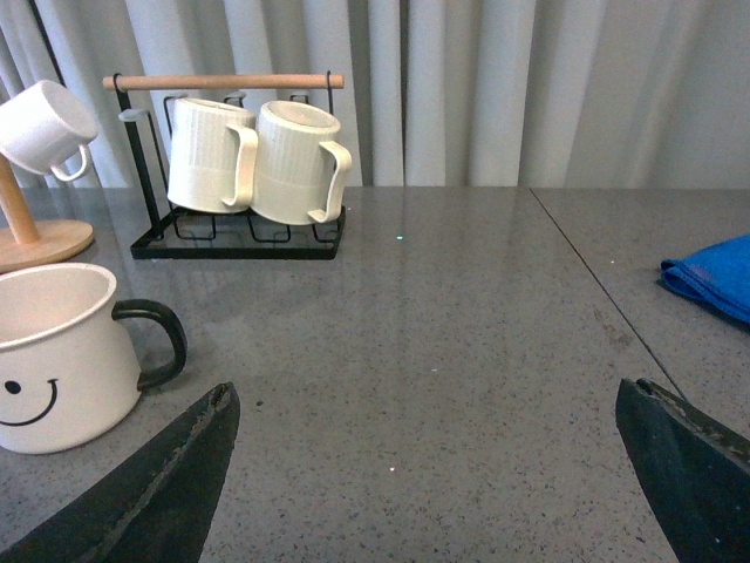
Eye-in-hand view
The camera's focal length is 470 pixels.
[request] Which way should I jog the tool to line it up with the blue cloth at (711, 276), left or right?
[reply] Right.
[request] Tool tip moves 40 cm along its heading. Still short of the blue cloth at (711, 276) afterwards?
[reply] No.
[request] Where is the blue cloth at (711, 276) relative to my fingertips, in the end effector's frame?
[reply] Right 29.6 cm, then down 13.1 cm, then forward 29.3 cm.
